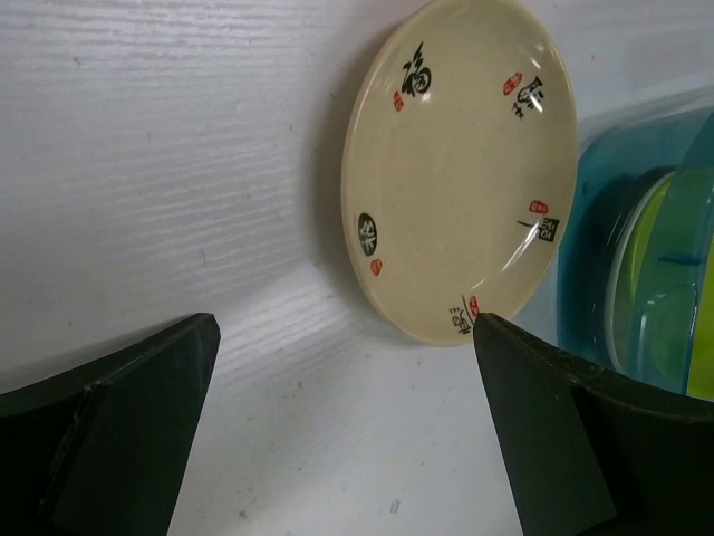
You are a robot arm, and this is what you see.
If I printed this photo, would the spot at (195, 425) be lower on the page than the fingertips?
yes
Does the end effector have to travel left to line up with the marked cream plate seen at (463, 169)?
no
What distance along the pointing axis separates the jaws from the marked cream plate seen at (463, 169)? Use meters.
0.086 meters
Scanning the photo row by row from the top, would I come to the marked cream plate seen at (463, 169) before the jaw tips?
yes
